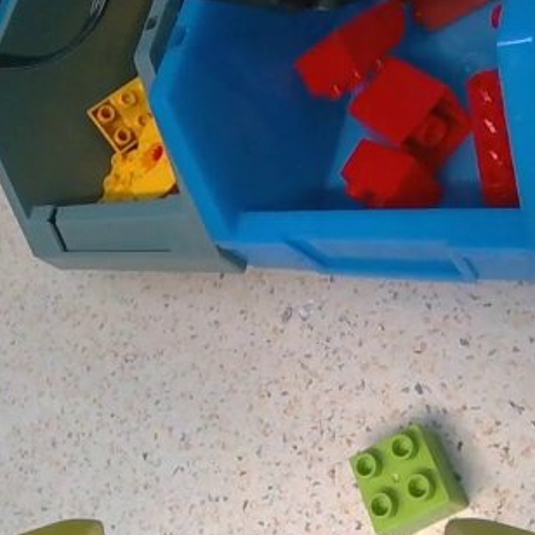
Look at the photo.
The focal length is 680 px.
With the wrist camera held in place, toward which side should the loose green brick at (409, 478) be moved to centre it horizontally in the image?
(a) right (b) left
b
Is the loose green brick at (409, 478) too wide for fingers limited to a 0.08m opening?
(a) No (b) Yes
a
